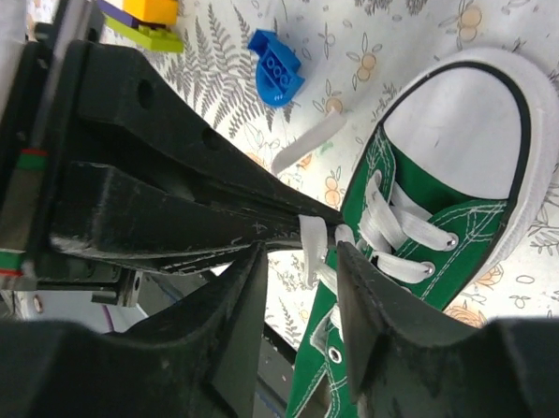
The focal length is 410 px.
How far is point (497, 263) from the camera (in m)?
0.20
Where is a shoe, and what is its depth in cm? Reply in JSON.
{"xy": [447, 189], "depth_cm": 18.2}
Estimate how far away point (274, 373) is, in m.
0.36
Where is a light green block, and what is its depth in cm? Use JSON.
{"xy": [157, 39], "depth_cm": 33.1}
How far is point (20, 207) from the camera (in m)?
0.09
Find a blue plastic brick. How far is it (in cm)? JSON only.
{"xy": [278, 81], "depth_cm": 26.7}
